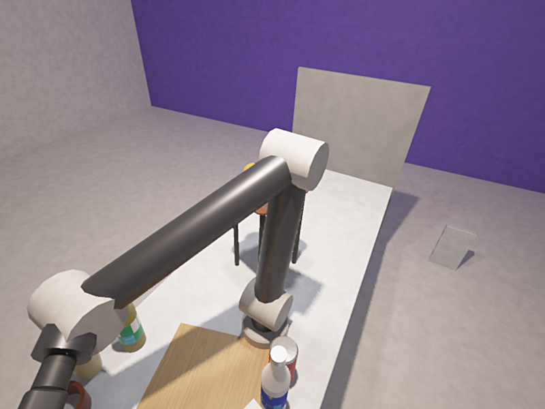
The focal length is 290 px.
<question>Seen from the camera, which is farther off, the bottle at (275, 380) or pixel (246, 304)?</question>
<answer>pixel (246, 304)</answer>
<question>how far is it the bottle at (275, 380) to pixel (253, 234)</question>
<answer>628 millimeters</answer>
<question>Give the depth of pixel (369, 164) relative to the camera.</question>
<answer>1473 millimeters</answer>
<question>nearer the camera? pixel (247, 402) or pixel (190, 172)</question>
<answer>pixel (247, 402)</answer>
